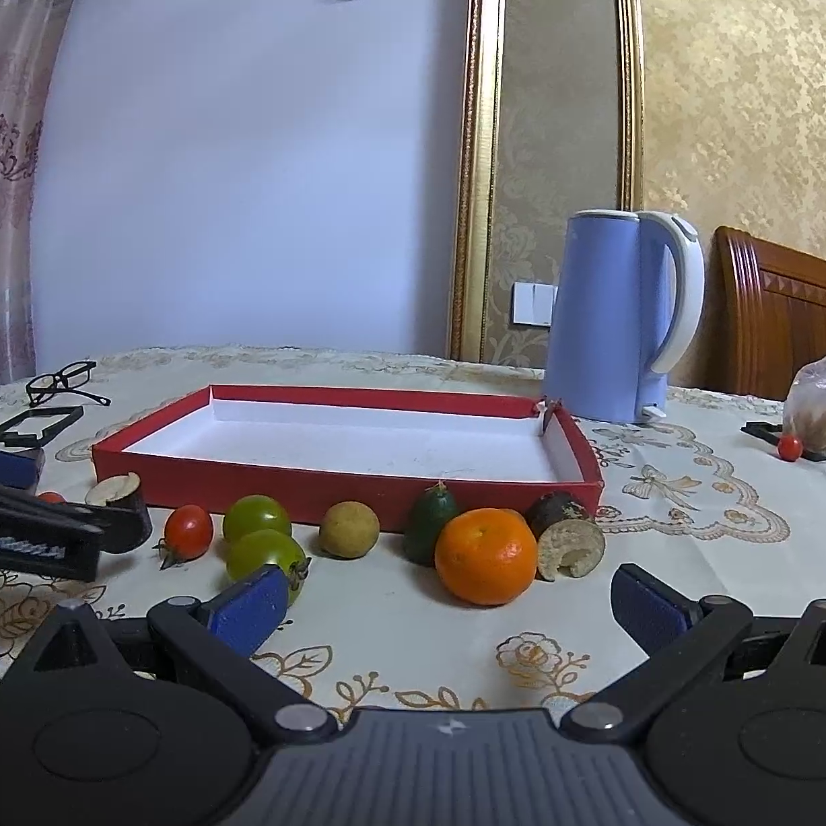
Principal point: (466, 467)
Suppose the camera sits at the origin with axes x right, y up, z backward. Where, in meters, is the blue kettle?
(0.177, 0.123, -0.502)
